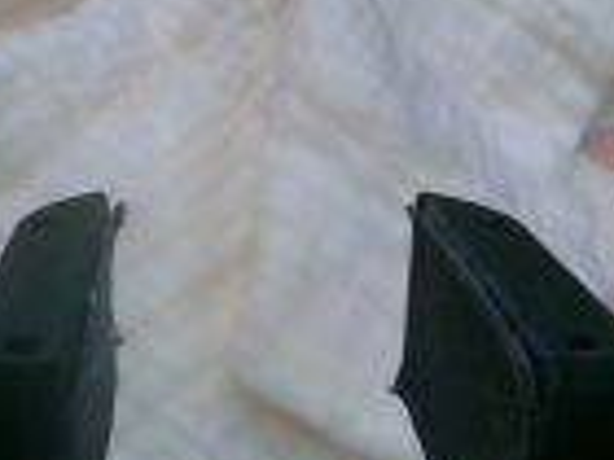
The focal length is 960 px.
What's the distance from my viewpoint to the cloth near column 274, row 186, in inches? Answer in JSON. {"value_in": 7.3}
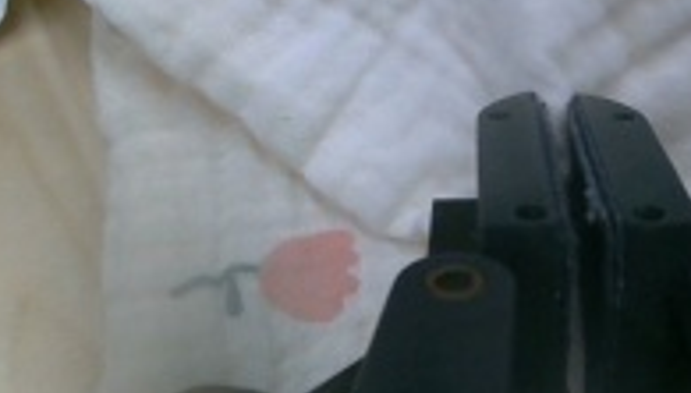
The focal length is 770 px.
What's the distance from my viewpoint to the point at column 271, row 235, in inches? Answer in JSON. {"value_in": 4.0}
